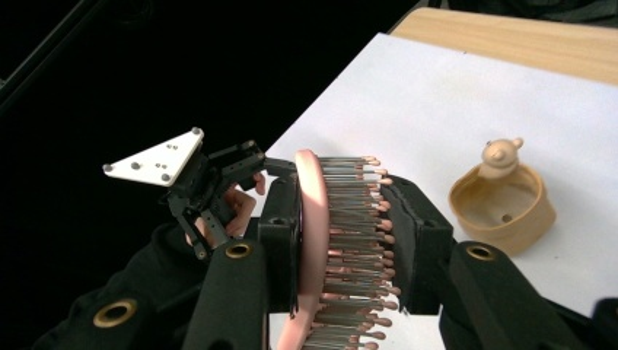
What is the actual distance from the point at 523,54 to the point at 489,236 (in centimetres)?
32.1

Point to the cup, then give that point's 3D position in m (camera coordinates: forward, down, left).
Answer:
[503, 203], at (0.326, 0.030, -0.202)

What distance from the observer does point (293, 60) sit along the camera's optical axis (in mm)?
1214

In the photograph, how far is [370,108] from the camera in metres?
0.533

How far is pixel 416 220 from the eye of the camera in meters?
0.076

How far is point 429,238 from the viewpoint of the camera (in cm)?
7.3

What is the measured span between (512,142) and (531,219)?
0.224ft

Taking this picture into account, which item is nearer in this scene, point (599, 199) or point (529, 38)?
point (599, 199)

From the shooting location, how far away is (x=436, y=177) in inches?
15.96

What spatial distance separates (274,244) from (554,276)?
331 mm

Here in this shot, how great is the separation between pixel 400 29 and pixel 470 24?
0.447 feet

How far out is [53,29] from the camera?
0.804 meters

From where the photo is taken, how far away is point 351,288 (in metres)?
0.089

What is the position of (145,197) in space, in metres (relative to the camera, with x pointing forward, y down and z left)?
(1.144, 0.082, 0.592)

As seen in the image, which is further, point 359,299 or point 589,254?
point 589,254

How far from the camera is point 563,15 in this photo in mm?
1201

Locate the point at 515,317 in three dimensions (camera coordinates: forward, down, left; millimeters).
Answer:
(50, 23, -33)

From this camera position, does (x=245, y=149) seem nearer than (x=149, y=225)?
Yes
